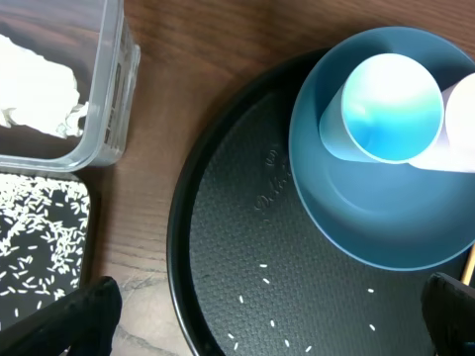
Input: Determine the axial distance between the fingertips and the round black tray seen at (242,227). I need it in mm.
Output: That'd be 164 mm.
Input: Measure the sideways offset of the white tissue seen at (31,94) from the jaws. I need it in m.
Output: 0.177 m to the left, roughly.
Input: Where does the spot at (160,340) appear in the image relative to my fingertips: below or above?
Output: In the image, the spot at (160,340) is below the fingertips.
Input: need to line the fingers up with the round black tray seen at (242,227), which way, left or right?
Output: Confirmed: left.
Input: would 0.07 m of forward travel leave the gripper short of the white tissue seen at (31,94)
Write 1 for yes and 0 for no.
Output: 1
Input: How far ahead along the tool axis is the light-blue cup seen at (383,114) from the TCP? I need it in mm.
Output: Approximately 193 mm.
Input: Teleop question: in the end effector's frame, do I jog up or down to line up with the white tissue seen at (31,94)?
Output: It's up.
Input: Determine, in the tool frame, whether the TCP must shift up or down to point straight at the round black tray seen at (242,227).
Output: Move down.
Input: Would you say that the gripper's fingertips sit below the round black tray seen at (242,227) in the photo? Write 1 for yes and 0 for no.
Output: 1.
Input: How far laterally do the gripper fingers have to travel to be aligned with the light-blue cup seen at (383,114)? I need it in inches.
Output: That's 3.6 in to the right.
